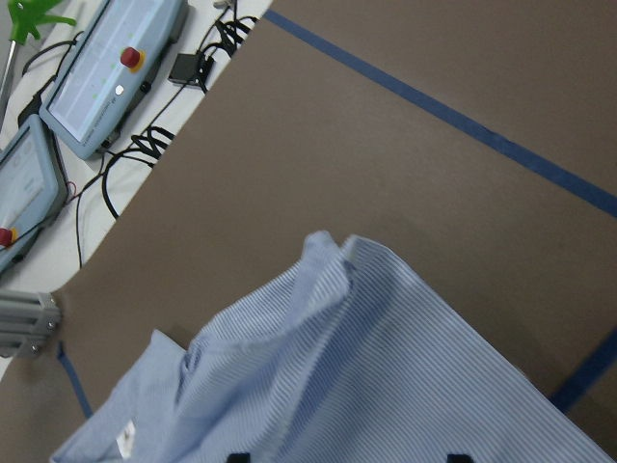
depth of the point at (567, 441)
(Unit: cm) 21.7 cm or so.
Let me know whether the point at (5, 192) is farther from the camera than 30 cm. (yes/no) Yes
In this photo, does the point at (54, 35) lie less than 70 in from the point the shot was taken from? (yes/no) Yes
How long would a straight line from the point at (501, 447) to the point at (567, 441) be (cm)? I'd say 3.1 cm.
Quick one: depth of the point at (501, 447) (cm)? Around 23.1 cm.
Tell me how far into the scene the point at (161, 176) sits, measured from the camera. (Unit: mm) Estimated at 455 mm.
